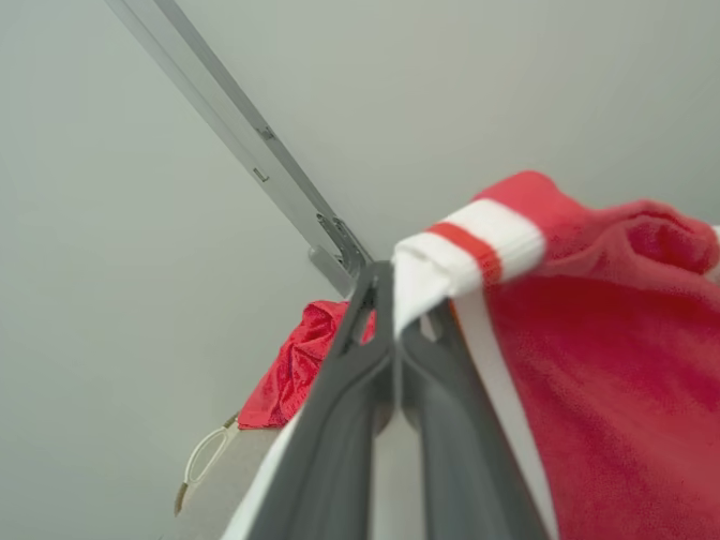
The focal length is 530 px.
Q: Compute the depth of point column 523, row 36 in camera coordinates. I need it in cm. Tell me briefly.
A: Looks like 62.8 cm.
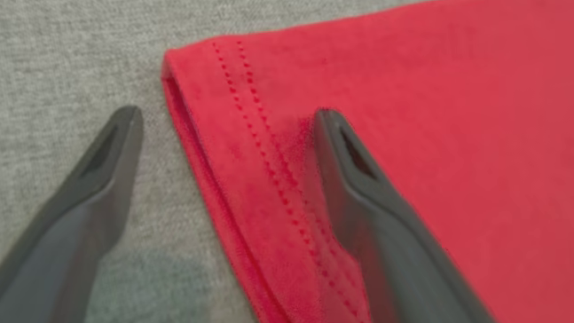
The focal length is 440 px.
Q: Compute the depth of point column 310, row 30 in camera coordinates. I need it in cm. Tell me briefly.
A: Looks like 11.9 cm.
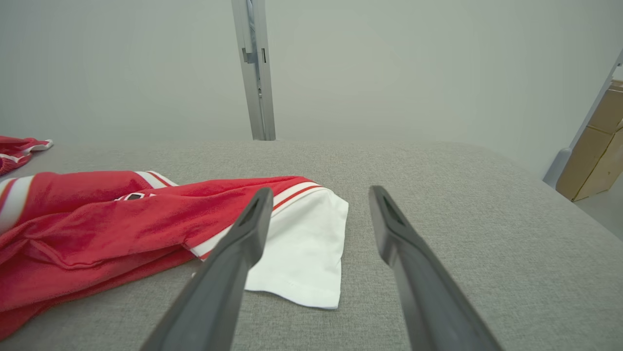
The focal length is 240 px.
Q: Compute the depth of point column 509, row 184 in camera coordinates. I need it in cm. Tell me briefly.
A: Looks like 33.9 cm.
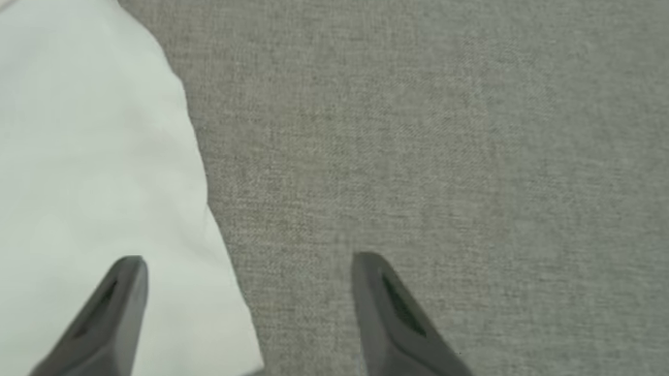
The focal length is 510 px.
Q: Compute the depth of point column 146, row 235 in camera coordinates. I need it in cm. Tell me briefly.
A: Looks like 12.3 cm.
